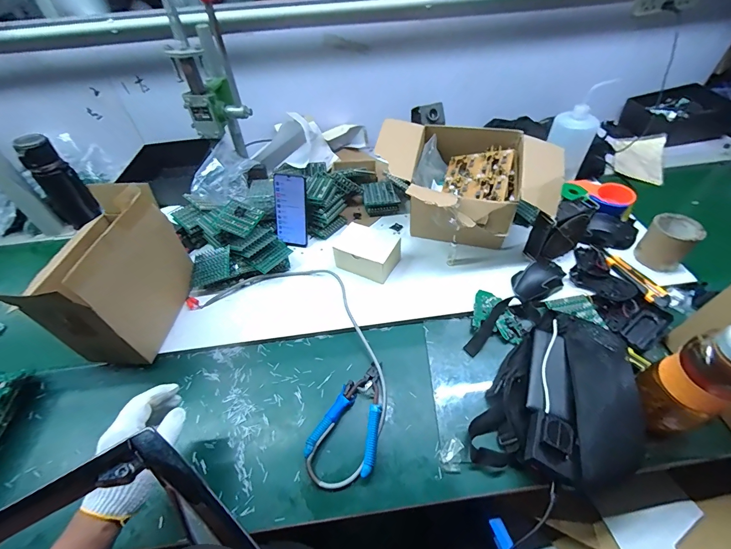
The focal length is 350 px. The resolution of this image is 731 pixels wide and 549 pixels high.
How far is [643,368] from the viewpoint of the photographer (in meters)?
0.549

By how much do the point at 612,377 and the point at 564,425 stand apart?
0.115 metres

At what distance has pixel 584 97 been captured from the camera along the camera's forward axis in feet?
3.647

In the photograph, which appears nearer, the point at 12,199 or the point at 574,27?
the point at 12,199

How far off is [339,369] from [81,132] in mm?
966

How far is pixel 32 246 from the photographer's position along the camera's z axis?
85.9 centimetres

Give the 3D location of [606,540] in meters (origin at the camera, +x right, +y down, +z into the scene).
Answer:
(0.366, 0.403, 0.531)

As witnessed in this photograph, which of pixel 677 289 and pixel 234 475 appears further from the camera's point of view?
pixel 677 289

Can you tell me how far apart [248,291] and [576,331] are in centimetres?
63.8

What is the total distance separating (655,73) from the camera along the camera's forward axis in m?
1.056

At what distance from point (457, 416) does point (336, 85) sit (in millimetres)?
985

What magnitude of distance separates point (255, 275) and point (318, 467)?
1.292 ft

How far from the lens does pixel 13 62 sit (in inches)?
30.71

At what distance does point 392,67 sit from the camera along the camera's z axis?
107.4 cm

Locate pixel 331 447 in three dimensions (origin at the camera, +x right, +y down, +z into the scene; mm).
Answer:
(-53, 269, 544)

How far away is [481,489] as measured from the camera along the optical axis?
50.4 centimetres

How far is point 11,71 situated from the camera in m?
0.798

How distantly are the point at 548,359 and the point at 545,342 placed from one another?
29 millimetres

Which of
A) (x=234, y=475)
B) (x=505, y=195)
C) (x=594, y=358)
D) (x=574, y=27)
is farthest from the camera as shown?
(x=574, y=27)

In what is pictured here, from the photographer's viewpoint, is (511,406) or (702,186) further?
(702,186)

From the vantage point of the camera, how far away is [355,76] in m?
1.070

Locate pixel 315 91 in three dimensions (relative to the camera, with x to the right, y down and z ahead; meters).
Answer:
(-0.152, -0.557, 1.066)

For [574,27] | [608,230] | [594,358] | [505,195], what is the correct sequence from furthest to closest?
[574,27]
[608,230]
[505,195]
[594,358]
